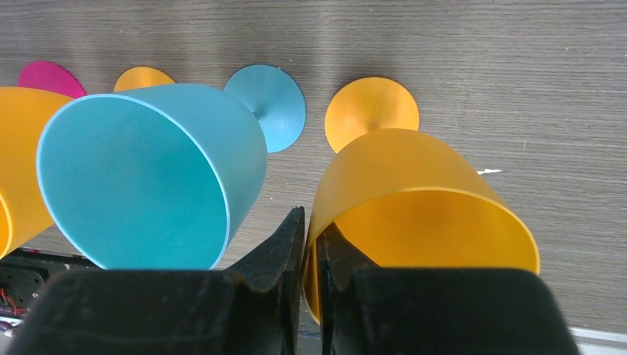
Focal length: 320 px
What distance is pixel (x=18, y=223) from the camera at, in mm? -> 145 mm.
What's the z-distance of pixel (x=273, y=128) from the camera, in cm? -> The depth is 27.5 cm.
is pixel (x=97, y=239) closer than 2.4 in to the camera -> no
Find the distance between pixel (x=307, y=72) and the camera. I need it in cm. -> Approximately 25.5 cm.
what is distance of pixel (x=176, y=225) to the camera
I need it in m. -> Its depth is about 0.168 m.
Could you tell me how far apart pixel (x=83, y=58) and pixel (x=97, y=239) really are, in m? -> Close to 0.219 m.
